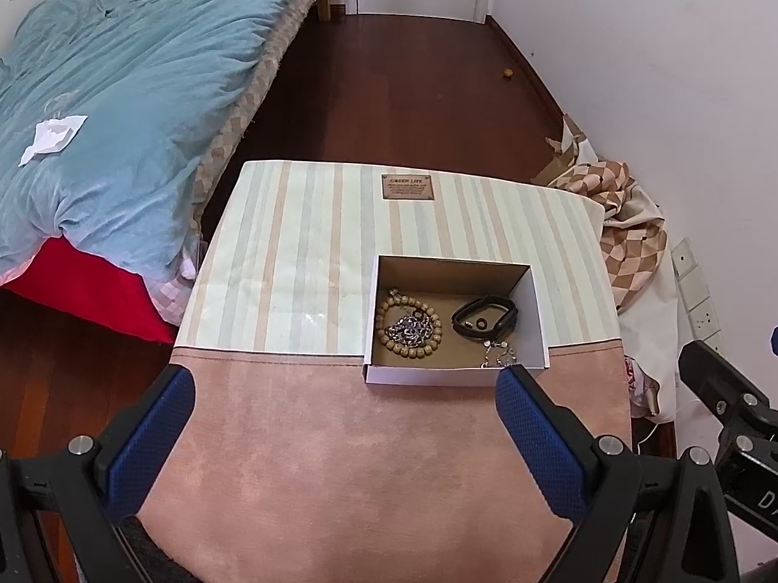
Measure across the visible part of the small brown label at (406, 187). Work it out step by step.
Physical size ≈ 7.6 cm
Edge pixels: (382, 187), (432, 187)
Size in the image = 432 - 382 = 50 px
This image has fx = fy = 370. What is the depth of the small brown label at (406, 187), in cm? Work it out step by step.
Depth = focal length · physical size / size in the image = 370 · 7.6 / 50 = 56.2 cm
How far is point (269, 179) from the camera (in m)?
0.549
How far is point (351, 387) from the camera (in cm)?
37.7
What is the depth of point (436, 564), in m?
0.264
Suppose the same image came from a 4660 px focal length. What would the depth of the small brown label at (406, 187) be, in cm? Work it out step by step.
Depth = focal length · physical size / size in the image = 4660 · 7.6 / 50 = 708.3 cm
